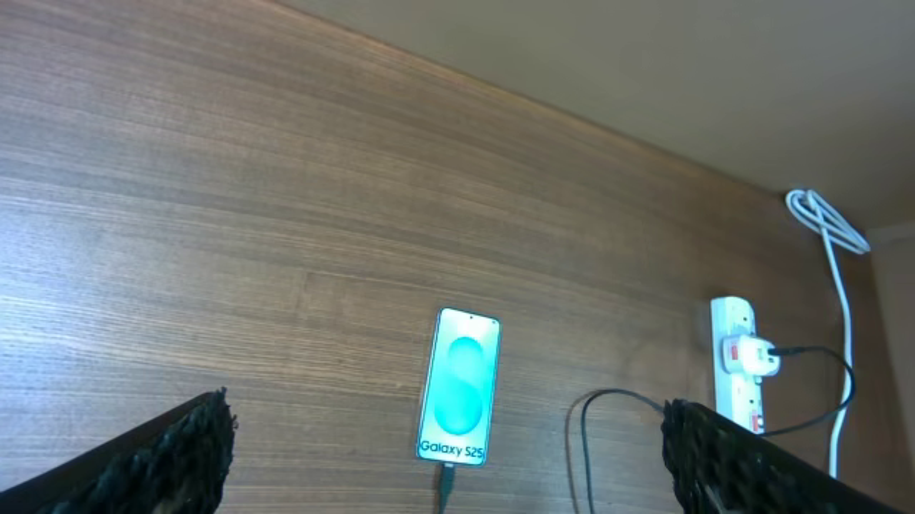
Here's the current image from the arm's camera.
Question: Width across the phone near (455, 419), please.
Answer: Approx. 2.8 inches

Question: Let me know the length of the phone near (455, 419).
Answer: Approx. 5.6 inches

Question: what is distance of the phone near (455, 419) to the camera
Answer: Approx. 17.7 inches

